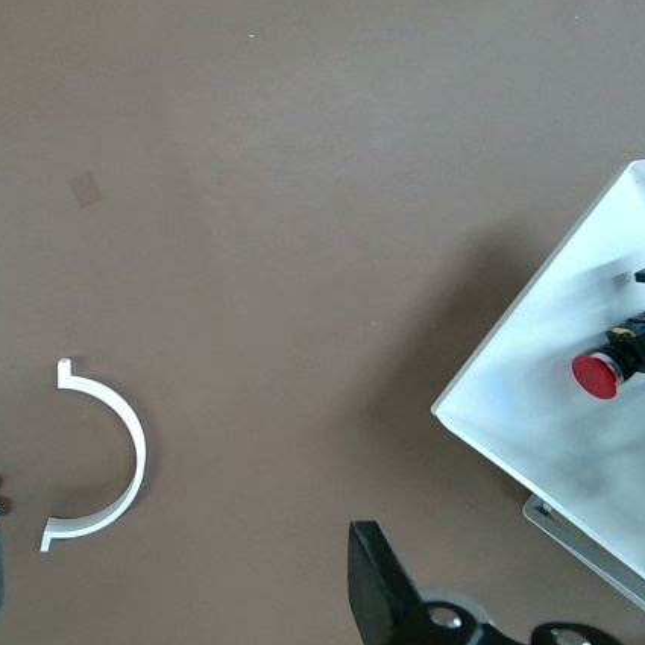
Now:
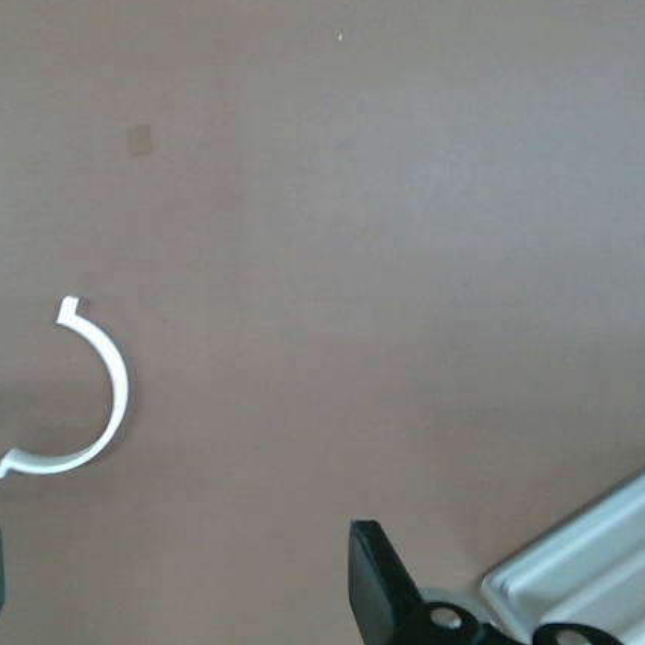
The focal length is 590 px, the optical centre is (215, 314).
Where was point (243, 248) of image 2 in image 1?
[215, 265]
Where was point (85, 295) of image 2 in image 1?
[77, 353]
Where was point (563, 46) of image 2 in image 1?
out of view
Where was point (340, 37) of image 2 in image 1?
[251, 35]
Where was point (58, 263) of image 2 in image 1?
[41, 330]
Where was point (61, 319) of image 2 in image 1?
[61, 383]
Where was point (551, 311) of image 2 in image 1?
[522, 242]
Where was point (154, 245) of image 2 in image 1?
[129, 286]
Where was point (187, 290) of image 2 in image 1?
[173, 321]
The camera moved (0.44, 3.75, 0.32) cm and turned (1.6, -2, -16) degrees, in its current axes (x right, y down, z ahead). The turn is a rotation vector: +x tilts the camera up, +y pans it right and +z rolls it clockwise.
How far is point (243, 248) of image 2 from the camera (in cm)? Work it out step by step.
Match in image 1: (215, 265)
Lens distortion: small
Corrected for the turn = (215, 265) rotated by (-1.6, 2, 16) degrees = (247, 286)
Disparity in y = 286 - 248 = 38 px
Pixels from centre = 286 - 314 = -28 px
Depth = (focal length · move down - pixels from centre · move ahead) / disparity = (590 · 3.75 - (-28) · 0.32) / 38 = (2212.5 - (-8.96)) / 38 = 2221.46 / 38 = 58.5 cm
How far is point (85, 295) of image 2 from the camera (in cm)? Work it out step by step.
Match in image 1: (77, 353)
Lens distortion: small
Corrected for the turn = (77, 353) rotated by (-1.6, 2, 16) degrees = (91, 333)
Disparity in y = 333 - 295 = 38 px
Pixels from centre = 333 - 314 = 19 px
Depth = (focal length · move down - pixels from centre · move ahead) / disparity = (590 · 3.75 - 19 · 0.32) / 38 = (2212.5 - 6.08) / 38 = 2206.42 / 38 = 58.1 cm
